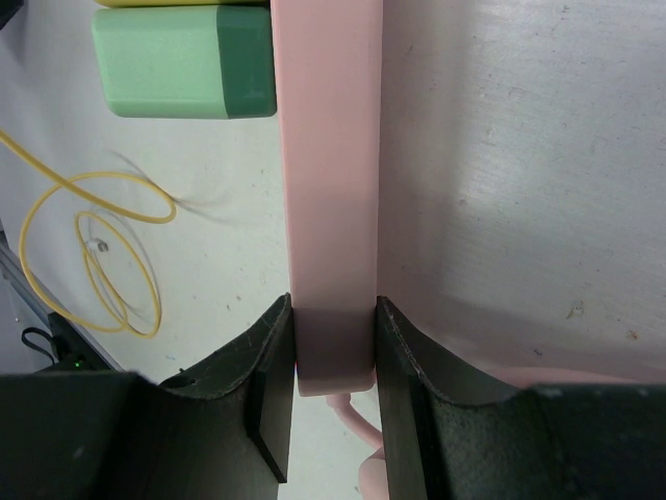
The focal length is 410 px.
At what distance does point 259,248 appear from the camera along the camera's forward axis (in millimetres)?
203

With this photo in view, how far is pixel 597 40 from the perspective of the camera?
95 millimetres

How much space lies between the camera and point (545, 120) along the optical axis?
4.22 inches

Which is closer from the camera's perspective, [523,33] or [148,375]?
[523,33]

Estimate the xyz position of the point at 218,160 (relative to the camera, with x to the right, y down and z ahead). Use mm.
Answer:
(-60, -47, 200)

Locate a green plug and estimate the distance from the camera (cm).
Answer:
(182, 63), 9.9 cm

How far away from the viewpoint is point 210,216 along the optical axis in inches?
8.67

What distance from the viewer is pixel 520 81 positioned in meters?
0.108

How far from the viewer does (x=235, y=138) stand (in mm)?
186

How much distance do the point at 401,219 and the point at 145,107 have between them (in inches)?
3.41

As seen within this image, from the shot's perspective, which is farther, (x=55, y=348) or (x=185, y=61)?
(x=55, y=348)

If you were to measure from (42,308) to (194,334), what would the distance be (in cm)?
38.6

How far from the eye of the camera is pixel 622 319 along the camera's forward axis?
112 mm

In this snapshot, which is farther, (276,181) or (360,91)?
(276,181)

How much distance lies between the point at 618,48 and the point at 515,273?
6.3 centimetres

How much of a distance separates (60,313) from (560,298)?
49.4cm

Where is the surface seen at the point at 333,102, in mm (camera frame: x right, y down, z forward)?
(-2, -39, 103)

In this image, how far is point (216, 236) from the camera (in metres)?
0.223
